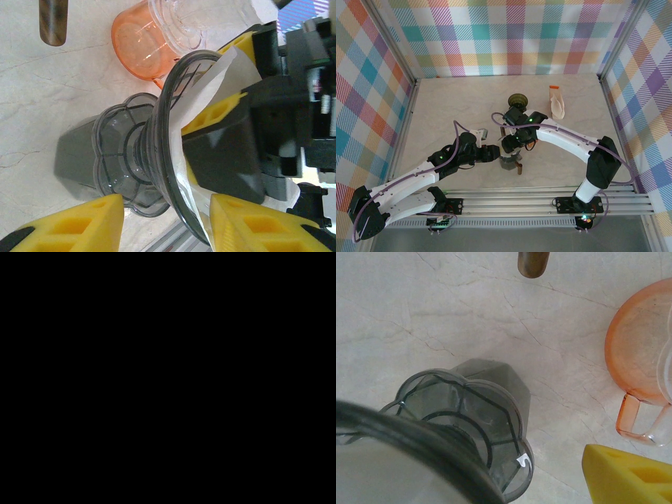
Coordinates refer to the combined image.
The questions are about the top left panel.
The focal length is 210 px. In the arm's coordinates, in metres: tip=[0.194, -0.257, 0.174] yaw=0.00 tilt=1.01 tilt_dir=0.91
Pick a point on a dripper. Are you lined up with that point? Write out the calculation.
Dripper: pixel (120, 152)
Spot straight below the gripper: (166, 204)
Offset right in the image ≈ 0.010 m, after correcting for the viewing angle (in raw pixels, the point is left of the landing spot)
Offset up in the image ≈ 0.031 m
Image right, in the arm's axes = (cos(yaw), sin(yaw)) = (cos(0.00), sin(0.00)) = (1.000, 0.000)
Image up, in the arm's axes = (-sin(yaw), cos(yaw)) = (0.000, 1.000)
Move = offset right × image right + offset up × image up = 0.010 × (1.000, 0.000) + 0.031 × (0.000, 1.000) = (0.010, 0.031) m
New position = tip + move = (0.194, -0.257) + (0.010, 0.031) = (0.204, -0.226) m
Distance to move = √(0.010² + 0.031²) = 0.033 m
Lined up (within 0.02 m)? 0.033 ≥ 0.02, so no
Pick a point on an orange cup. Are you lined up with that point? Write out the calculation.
Orange cup: pixel (139, 45)
Spot straight below the gripper: (166, 204)
Offset right in the image ≈ 0.063 m, after correcting for the viewing angle (in raw pixels, the point is left of the landing spot)
Offset up in the image ≈ 0.181 m
Image right, in the arm's axes = (cos(yaw), sin(yaw)) = (cos(0.00), sin(0.00)) = (1.000, 0.000)
Image up, in the arm's axes = (-sin(yaw), cos(yaw)) = (0.000, 1.000)
Move = offset right × image right + offset up × image up = 0.063 × (1.000, 0.000) + 0.181 × (0.000, 1.000) = (0.063, 0.181) m
New position = tip + move = (0.194, -0.257) + (0.063, 0.181) = (0.257, -0.076) m
Distance to move = √(0.063² + 0.181²) = 0.192 m
Lined up (within 0.02 m)? 0.192 ≥ 0.02, so no
